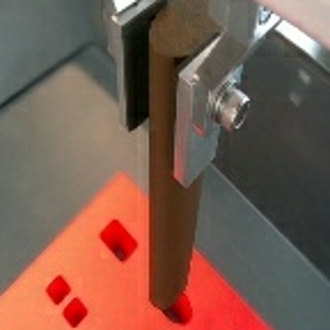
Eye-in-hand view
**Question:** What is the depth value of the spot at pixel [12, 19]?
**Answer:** about 20.2 inches

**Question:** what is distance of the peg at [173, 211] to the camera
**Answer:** about 7.2 inches

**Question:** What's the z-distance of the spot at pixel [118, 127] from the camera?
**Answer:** about 19.9 inches

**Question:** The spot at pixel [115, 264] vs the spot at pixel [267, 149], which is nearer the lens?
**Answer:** the spot at pixel [115, 264]

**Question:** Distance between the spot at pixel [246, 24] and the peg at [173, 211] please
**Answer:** about 3.7 inches

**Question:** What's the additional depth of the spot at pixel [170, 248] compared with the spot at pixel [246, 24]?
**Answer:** about 3.9 inches

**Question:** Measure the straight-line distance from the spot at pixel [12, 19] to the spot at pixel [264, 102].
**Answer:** about 14.2 inches

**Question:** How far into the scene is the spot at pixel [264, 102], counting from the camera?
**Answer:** about 16.4 inches

